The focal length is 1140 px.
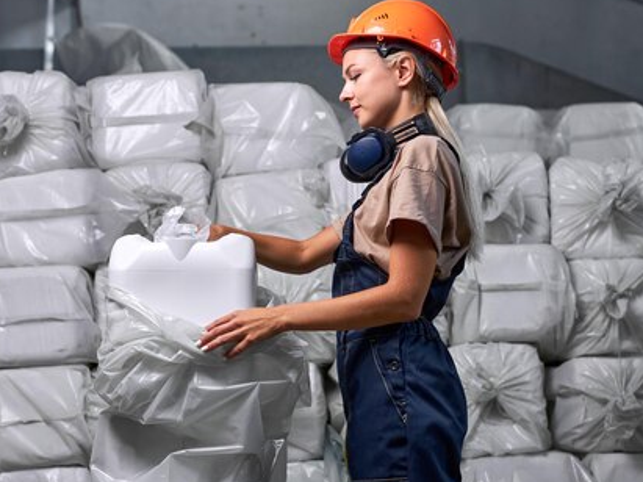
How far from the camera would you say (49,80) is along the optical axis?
3095 mm

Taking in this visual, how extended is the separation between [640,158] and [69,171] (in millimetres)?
1698

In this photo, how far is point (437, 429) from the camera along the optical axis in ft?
5.78

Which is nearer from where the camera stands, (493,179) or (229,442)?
(229,442)

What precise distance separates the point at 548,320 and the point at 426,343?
1.28m

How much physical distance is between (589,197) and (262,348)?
158 centimetres

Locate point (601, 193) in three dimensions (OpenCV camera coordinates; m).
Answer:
(0.77, -0.13, 3.14)

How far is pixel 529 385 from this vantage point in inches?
117

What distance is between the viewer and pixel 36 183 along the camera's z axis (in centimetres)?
296

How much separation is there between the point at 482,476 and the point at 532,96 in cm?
378

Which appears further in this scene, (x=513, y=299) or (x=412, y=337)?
(x=513, y=299)

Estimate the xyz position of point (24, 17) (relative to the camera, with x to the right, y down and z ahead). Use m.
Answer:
(-1.95, -1.46, 7.47)

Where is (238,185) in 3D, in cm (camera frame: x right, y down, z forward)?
(-23, -15, 313)

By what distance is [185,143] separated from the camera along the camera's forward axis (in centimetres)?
309

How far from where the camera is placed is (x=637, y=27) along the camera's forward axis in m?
6.59

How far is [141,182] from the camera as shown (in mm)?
3040

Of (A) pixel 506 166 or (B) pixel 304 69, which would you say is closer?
(A) pixel 506 166

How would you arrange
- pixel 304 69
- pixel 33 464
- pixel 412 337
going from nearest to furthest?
1. pixel 412 337
2. pixel 33 464
3. pixel 304 69

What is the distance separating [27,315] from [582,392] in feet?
4.76

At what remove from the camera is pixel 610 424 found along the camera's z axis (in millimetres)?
2978

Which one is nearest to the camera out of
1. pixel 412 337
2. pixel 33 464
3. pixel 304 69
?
pixel 412 337

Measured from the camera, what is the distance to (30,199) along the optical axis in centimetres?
295

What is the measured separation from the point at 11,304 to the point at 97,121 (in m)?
0.58
